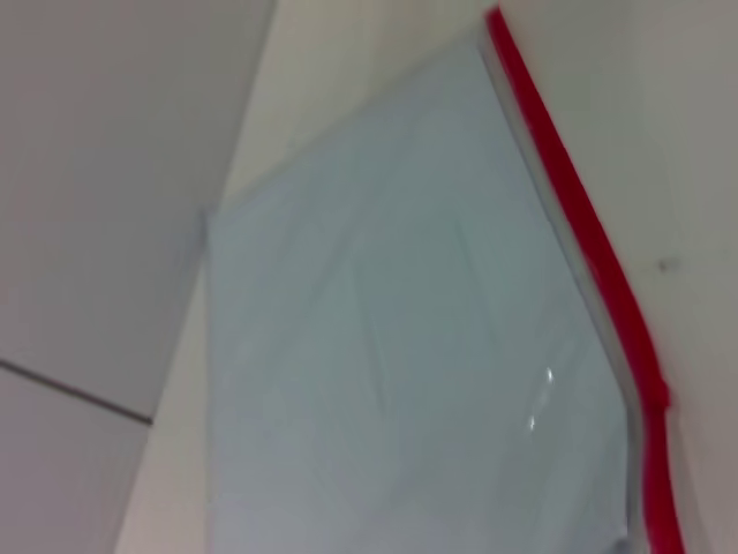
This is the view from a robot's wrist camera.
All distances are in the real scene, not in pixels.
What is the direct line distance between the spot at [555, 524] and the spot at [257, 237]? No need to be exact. 270 millimeters
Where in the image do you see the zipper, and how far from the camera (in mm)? [588, 242], 306 millimeters
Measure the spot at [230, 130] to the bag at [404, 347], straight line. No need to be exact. 260 millimeters
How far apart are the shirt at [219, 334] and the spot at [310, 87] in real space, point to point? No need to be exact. I can't find the shirt in this picture.
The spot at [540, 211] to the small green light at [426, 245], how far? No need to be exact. This image doesn't seem to have a small green light in it.
